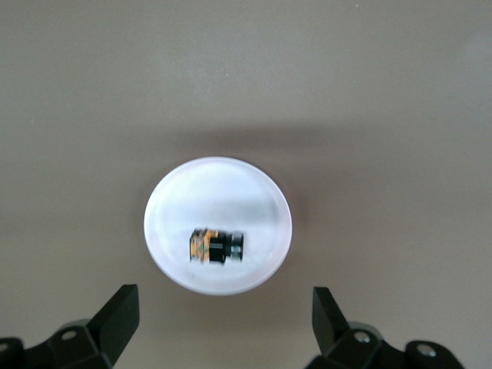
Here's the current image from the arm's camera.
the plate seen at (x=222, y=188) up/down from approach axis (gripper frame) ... 3.1 cm up
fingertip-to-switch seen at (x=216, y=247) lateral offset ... 2.6 cm to the left
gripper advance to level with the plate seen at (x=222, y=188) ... 21.6 cm
